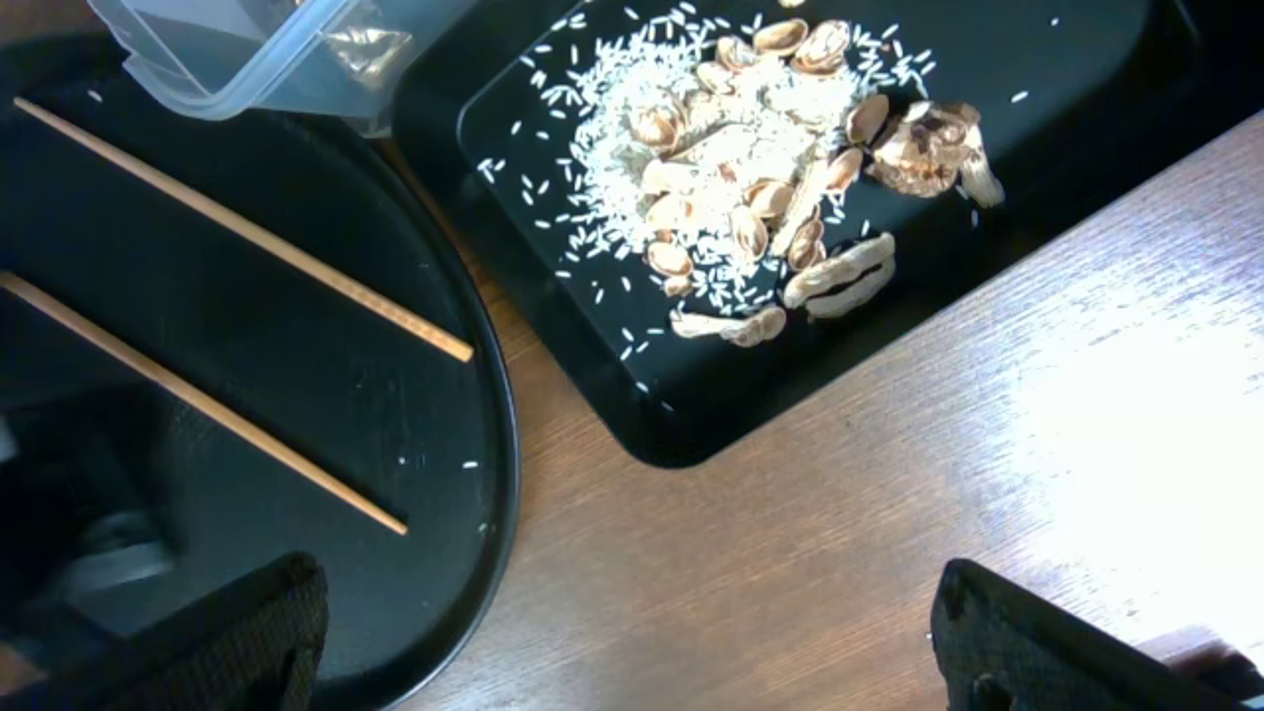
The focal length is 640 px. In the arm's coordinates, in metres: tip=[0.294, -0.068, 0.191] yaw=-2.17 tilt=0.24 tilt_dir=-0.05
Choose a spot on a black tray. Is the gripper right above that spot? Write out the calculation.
Black tray: at (397, 413)
Going straight down, the gripper lands at: (685, 338)
Gap right in the picture ~ -0.139 m
Gap up in the picture ~ -0.041 m
Picture right, in the arm's axes = (cos(yaw), sin(yaw)) = (cos(-2.17), sin(-2.17)) = (-0.564, -0.826)
Picture up, in the arm's axes = (-sin(yaw), cos(yaw)) = (0.826, -0.564)
Move = gap right * picture right + gap up * picture up = -0.139 * (-0.564, -0.826) + (-0.041) * (0.826, -0.564) = (0.045, 0.138) m
Target = tip + move = (0.294, -0.068) + (0.045, 0.138) = (0.339, 0.070) m
Distance to move = sqrt(0.045**2 + 0.138**2) = 0.145 m
Lined up (within 0.02 m)? 0.145 >= 0.02, so no
